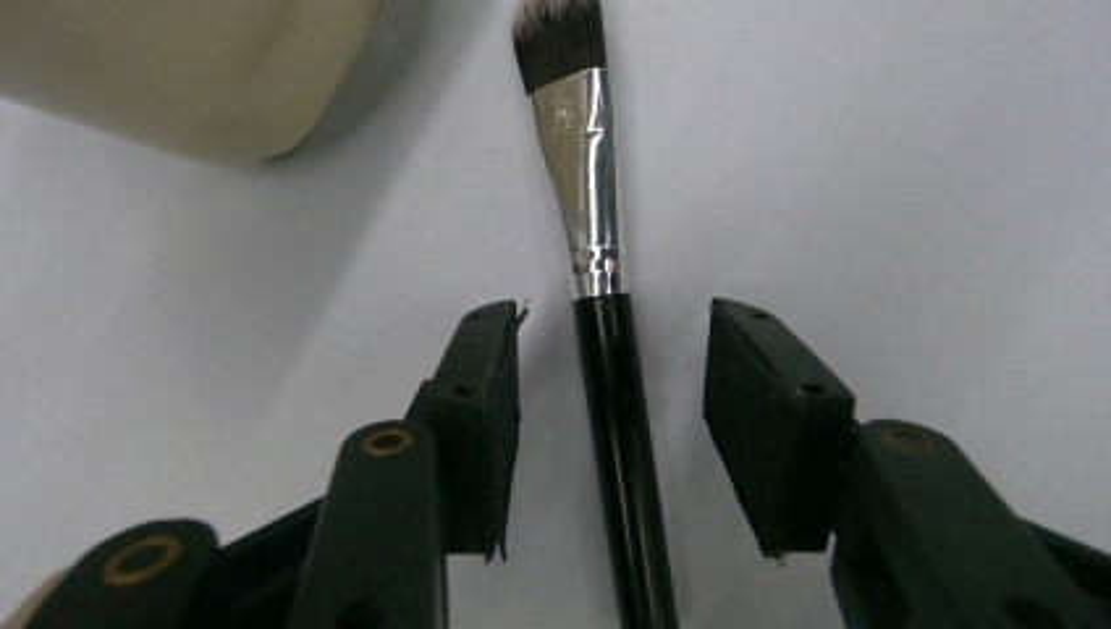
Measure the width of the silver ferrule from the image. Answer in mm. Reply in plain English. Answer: The silver ferrule is approximately 12 millimeters in width.
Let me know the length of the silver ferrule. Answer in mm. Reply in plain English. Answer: Judging from the image, the silver ferrule is about 45 millimeters long.
